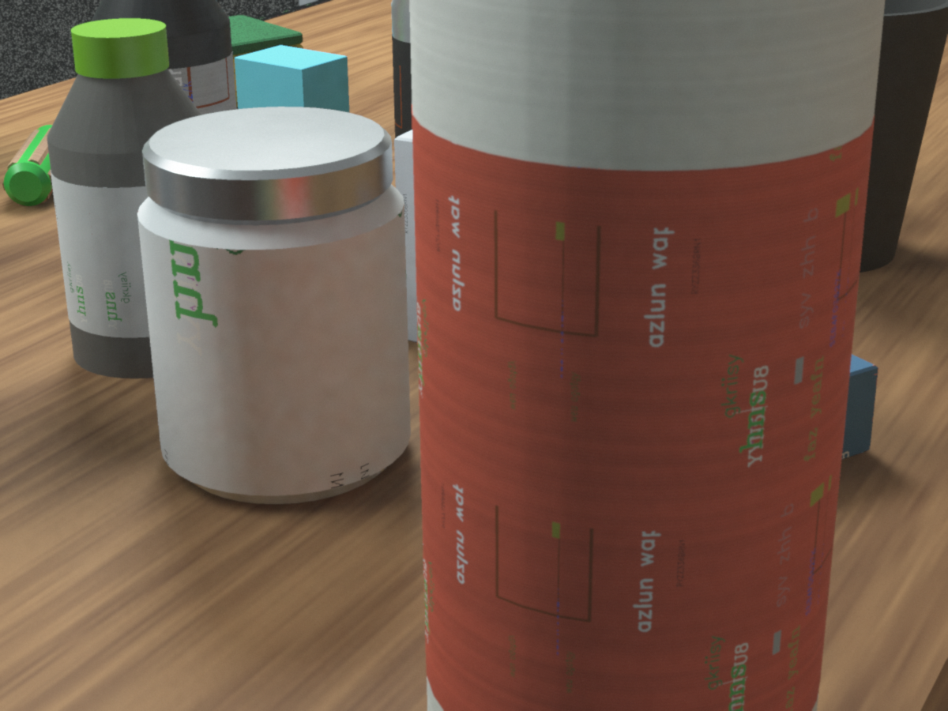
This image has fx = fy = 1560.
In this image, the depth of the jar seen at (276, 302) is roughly forty-one centimetres.
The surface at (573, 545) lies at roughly twenty-five centimetres from the camera.
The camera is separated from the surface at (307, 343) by forty-two centimetres.
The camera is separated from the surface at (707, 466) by twenty-five centimetres.
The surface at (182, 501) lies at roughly forty-five centimetres from the camera.
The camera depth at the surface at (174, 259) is forty-two centimetres.
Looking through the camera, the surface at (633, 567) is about twenty-five centimetres away.
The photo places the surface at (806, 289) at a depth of twenty-four centimetres.
